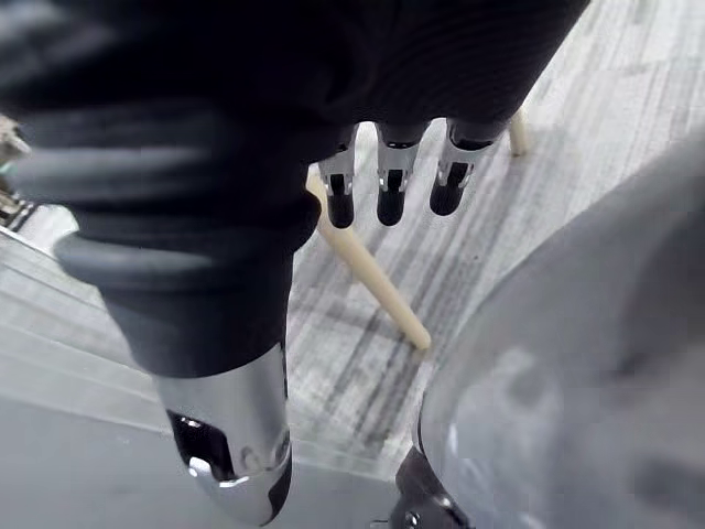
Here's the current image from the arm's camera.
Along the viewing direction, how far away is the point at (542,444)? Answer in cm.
I'd estimate 8.1 centimetres.
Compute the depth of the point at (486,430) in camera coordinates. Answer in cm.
Maybe 9.0 centimetres.
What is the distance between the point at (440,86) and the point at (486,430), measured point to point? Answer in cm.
My estimate is 8.5 centimetres.
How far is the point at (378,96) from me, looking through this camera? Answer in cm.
The point at (378,96) sits about 6.3 centimetres away.
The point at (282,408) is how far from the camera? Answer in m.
0.069 metres or so.
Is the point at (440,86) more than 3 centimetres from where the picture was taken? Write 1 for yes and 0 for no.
1
